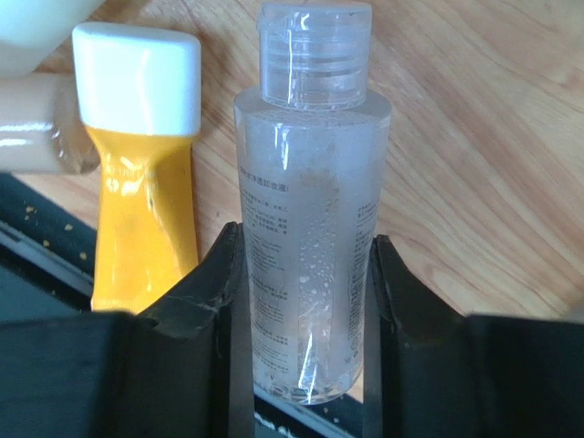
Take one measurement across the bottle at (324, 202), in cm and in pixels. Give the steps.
Actual size ≈ 3.4 cm
Opposite edges: (241, 202), (377, 202)
Size in the image = 377 - 241 = 136 px
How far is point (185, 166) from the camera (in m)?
0.156
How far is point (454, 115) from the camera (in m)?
0.160
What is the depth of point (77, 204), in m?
0.171
